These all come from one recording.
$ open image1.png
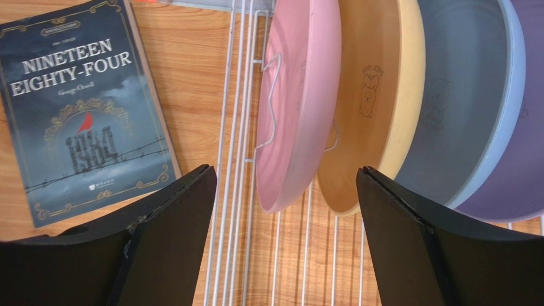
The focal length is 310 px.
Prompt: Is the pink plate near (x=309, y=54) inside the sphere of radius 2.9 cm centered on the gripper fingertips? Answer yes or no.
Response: No

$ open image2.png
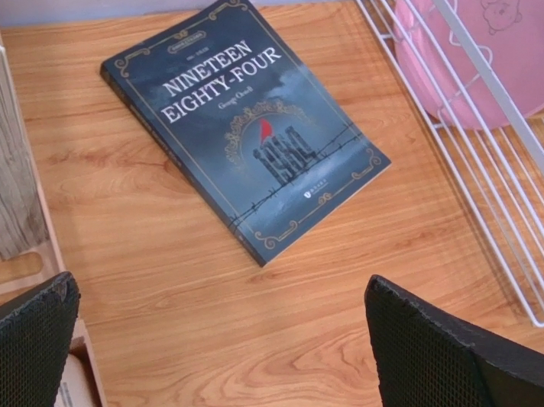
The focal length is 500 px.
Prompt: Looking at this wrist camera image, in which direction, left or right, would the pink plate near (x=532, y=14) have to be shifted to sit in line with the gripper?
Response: Left

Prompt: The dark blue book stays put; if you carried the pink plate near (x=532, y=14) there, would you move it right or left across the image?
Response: Left

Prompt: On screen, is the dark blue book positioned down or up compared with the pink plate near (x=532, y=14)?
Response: Down

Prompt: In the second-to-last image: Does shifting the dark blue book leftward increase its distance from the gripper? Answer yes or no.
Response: Yes

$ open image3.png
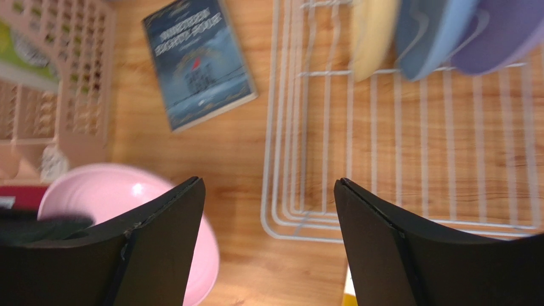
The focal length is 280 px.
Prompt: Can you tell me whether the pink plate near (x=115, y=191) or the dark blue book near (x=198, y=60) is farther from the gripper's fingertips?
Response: The dark blue book

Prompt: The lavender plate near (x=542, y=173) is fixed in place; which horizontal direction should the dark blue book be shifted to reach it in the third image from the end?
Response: Right

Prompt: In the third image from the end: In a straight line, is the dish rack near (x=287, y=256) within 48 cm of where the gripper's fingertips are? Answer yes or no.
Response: Yes

